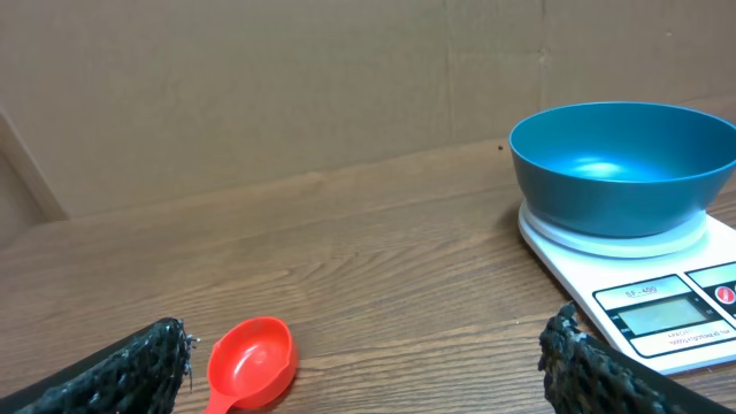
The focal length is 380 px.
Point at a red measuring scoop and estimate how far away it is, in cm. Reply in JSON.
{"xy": [250, 362], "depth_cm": 28.5}
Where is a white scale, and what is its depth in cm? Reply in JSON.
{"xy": [656, 305], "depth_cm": 26.3}
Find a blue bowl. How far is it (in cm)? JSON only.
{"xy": [622, 167], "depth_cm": 37.4}
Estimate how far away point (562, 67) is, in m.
0.569
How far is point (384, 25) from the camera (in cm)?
52.1
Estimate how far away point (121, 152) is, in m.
0.566
